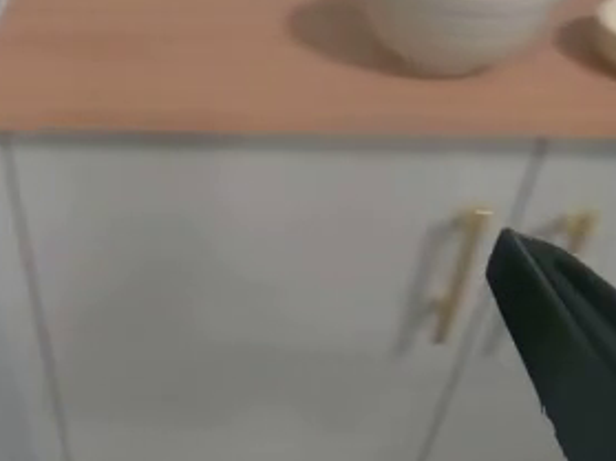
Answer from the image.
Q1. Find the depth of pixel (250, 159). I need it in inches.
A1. 19.1

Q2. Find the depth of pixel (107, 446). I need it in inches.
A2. 26.1

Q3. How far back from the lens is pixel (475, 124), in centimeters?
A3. 48.6

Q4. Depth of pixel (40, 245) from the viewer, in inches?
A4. 19.9

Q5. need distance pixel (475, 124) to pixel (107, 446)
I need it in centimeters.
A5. 44.1

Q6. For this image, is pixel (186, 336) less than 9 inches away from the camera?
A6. no

